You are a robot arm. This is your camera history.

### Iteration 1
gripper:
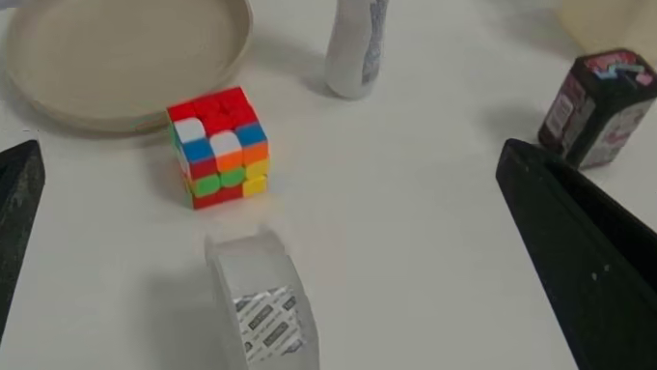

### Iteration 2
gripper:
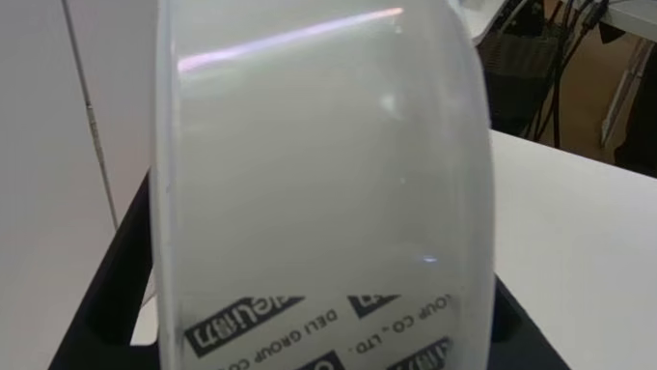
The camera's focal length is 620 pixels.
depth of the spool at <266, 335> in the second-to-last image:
29.1 centimeters
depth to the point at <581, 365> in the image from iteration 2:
50.8 centimeters
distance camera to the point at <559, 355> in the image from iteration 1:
40.1 centimeters
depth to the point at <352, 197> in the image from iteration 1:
45.7 centimeters
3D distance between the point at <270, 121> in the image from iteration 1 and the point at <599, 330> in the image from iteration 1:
41.0 centimeters
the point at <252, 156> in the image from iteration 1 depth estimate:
41.5 centimeters
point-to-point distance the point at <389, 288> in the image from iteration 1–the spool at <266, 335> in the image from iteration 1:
14.2 centimeters
